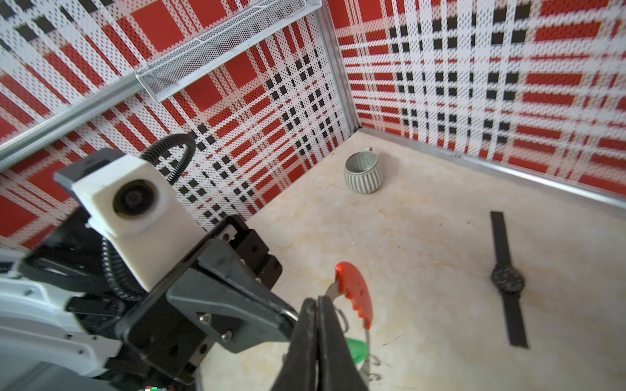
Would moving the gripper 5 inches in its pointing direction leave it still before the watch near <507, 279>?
yes
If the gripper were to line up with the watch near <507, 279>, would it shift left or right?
right
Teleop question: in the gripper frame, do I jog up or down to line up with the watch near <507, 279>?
down
